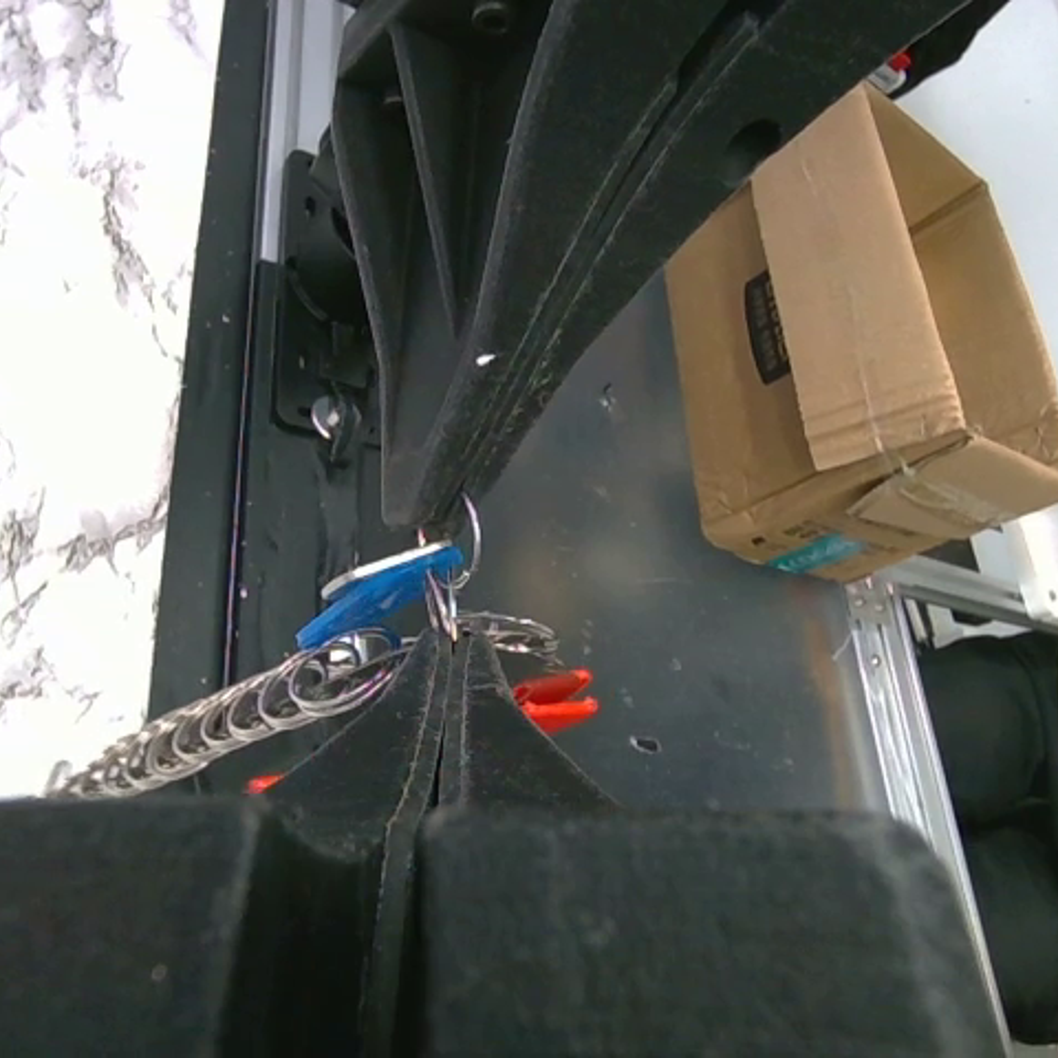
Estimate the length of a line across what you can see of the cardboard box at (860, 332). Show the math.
Real size ≈ 27.4 cm
Edges: (683, 398), (1020, 273)
Size in the image = √((1020 − 683)² + (398 − 273)²) = 359 px
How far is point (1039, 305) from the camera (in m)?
2.134
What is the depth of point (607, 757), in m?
0.516
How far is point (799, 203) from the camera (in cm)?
58.7
